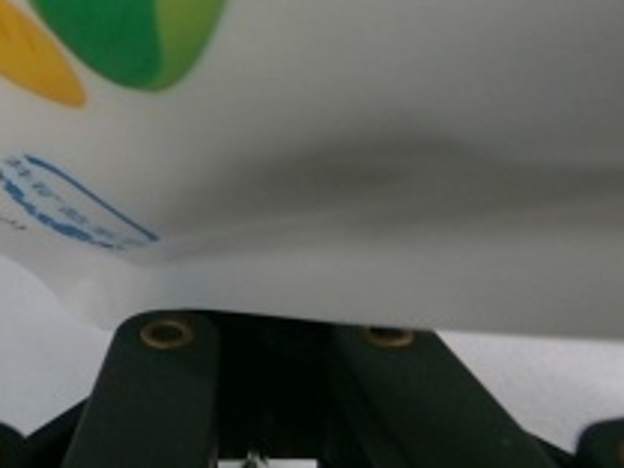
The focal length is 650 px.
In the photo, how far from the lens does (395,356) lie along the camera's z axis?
0.243ft

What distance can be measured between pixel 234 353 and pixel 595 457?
39 mm

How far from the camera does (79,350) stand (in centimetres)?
16.1

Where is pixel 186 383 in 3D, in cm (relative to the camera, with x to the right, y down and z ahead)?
(-1.3, 1.5, 6.5)

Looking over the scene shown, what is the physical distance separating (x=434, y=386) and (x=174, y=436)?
0.03 metres

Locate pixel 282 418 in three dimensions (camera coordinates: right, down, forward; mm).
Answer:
(-4, 23, 83)

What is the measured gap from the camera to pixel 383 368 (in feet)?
0.24

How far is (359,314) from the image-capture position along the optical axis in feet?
0.24

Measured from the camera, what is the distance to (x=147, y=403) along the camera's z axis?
6.2cm

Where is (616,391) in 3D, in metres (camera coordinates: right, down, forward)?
(0.061, 0.032, 0.150)

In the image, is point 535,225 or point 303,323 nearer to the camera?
point 535,225

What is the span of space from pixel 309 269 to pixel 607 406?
0.330 feet

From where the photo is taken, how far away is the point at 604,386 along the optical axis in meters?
0.15

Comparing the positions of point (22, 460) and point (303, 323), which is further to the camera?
point (303, 323)

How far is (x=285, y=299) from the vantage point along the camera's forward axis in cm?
7.6

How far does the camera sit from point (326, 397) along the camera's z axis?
81mm

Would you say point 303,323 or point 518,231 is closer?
point 518,231

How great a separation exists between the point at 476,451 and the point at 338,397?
1.7 centimetres

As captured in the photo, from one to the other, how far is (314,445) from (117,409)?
3.1cm

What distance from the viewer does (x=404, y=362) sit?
2.88 inches
